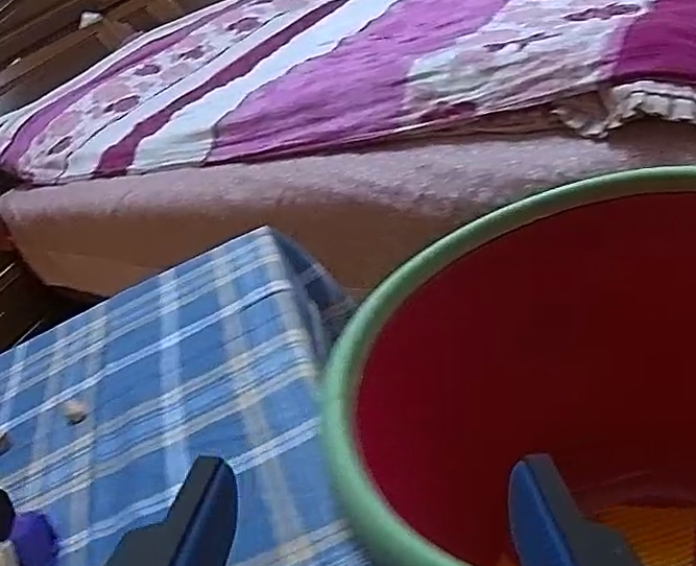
Operator: Can you tell how far the surface at (151, 56) is from the camera?
Robot: 2051 millimeters
Operator: Which object, the surface at (31, 228) or the surface at (189, 256), has more distance to the camera?
Robot: the surface at (31, 228)
Operator: Which is closer to the camera if you compare the surface at (296, 234) and the surface at (279, 439)?
Robot: the surface at (279, 439)
Operator: Is the surface at (106, 211) further away from the camera than the surface at (582, 46)?
Robot: yes
